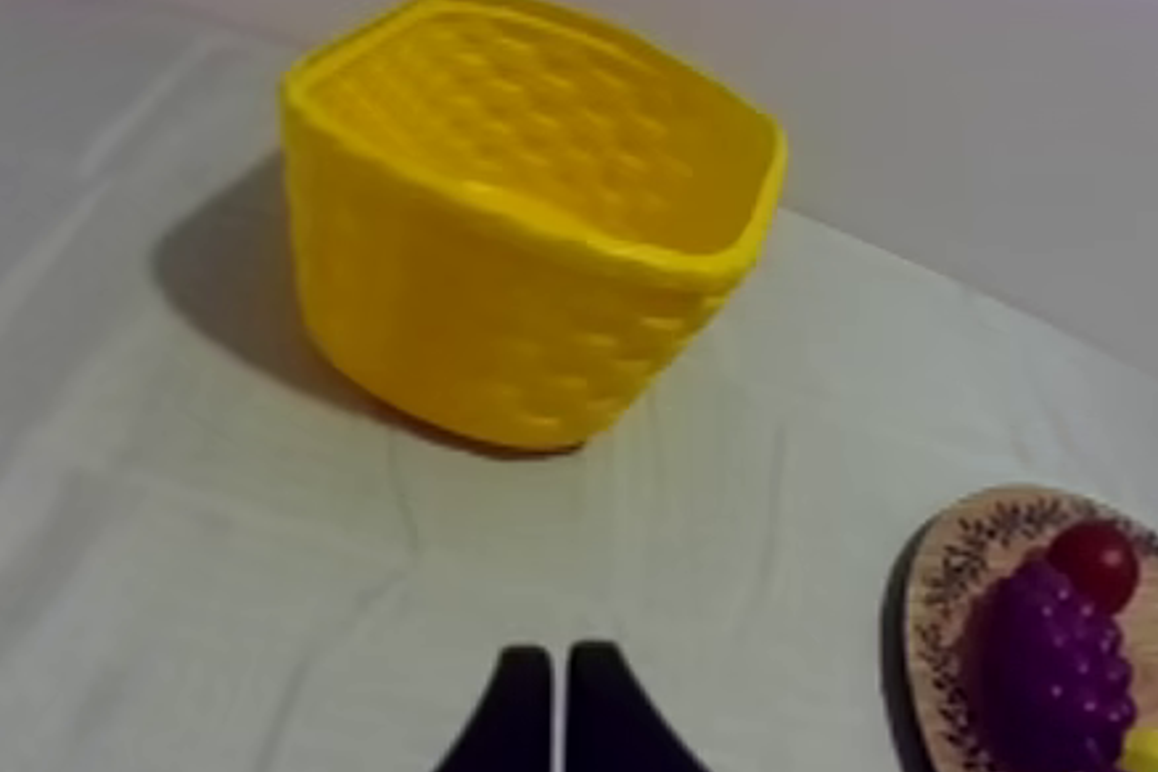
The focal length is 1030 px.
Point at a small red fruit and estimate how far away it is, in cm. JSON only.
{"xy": [1090, 553], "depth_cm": 44.4}
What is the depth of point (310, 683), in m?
0.311
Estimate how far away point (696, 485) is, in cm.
44.6
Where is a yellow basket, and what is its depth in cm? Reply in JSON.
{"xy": [535, 178], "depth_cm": 54.2}
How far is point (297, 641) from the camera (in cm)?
32.0
